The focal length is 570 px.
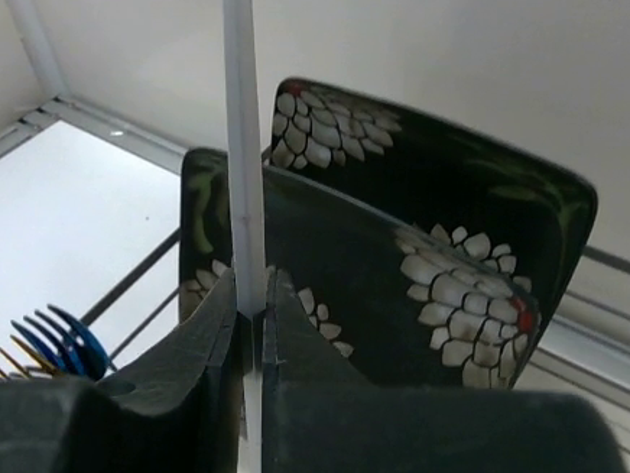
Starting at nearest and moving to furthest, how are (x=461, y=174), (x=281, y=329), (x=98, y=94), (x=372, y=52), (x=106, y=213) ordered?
1. (x=281, y=329)
2. (x=461, y=174)
3. (x=372, y=52)
4. (x=106, y=213)
5. (x=98, y=94)

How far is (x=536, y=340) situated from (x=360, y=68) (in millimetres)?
276

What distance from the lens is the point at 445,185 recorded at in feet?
1.08

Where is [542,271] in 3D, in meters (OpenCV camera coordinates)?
(0.122, 0.018, 0.314)

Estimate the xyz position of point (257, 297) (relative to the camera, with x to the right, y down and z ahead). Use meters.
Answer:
(-0.012, 0.013, 0.122)

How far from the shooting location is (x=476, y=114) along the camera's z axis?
0.42m

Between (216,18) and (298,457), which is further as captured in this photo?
(216,18)

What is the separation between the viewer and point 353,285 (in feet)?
0.98

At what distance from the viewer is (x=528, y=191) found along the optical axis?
30.0 centimetres

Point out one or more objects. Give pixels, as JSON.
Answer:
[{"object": "blue fork", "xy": [57, 339]}]

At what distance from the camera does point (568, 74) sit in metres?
0.37

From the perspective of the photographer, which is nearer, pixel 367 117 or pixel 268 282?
pixel 268 282

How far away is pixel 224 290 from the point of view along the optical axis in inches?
4.97

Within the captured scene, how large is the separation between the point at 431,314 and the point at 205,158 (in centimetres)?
13.8

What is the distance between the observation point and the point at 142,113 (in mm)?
689

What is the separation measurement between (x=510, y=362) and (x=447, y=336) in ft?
0.12

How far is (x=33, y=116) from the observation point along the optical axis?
2.404 feet

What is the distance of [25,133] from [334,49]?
466 millimetres
